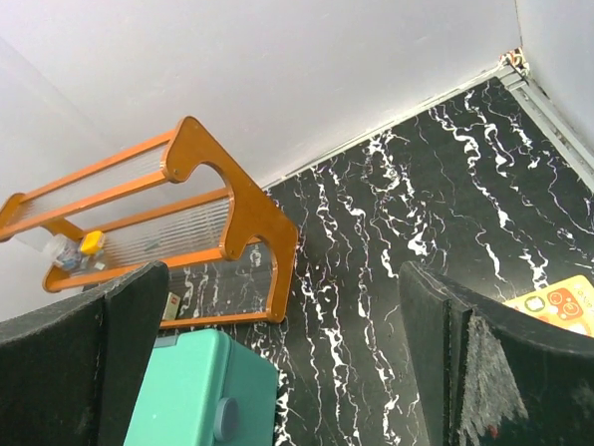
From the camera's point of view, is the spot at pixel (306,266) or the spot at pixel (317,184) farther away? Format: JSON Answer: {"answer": "spot at pixel (317,184)"}
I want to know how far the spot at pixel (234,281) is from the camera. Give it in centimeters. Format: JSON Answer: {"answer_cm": 75.8}
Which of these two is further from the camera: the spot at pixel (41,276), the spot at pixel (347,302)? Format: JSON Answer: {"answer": "spot at pixel (41,276)"}
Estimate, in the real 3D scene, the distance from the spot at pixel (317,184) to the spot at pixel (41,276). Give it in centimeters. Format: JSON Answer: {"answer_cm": 75.3}
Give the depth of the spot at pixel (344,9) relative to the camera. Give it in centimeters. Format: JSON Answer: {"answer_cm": 65.3}
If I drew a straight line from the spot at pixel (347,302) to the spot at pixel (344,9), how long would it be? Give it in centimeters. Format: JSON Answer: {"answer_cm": 48.3}
